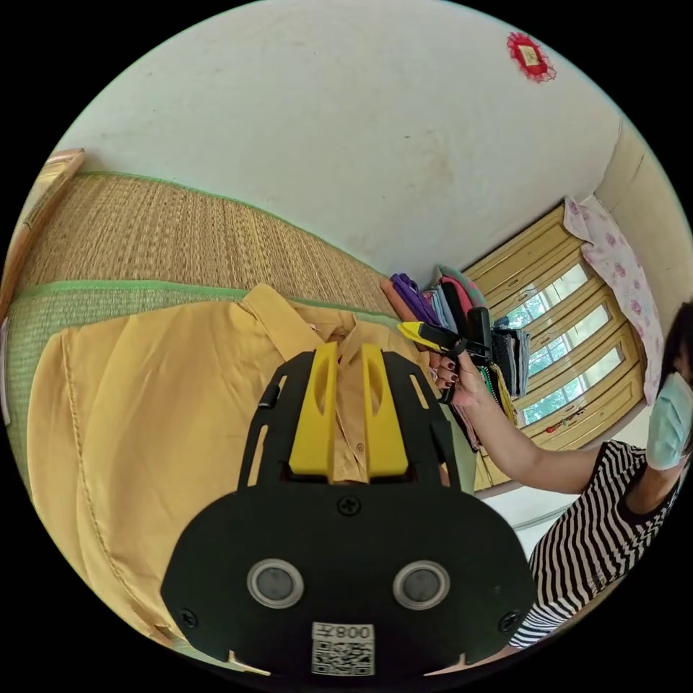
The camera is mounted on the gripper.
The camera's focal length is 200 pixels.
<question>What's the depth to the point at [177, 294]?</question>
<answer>195 mm.</answer>
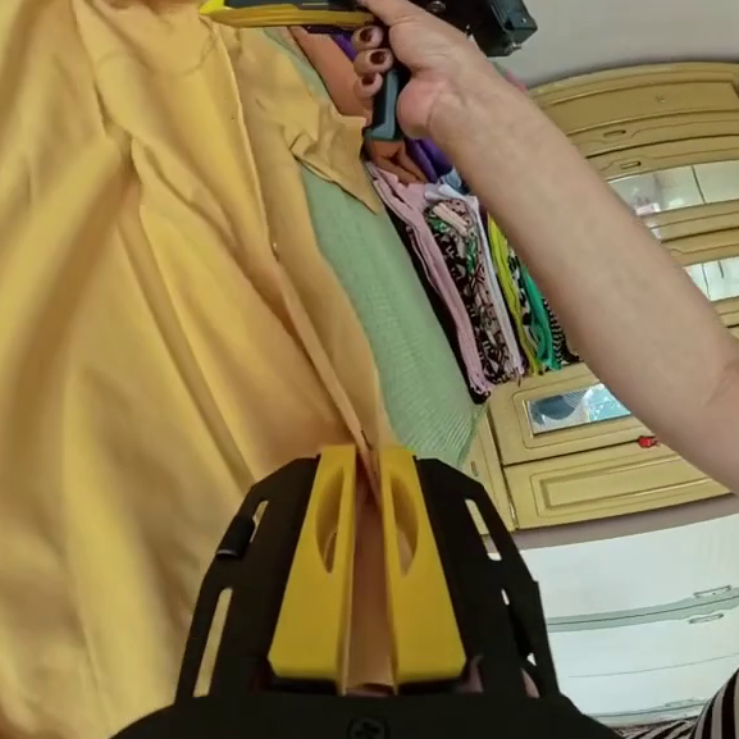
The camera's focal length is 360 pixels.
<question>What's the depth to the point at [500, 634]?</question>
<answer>55 mm.</answer>
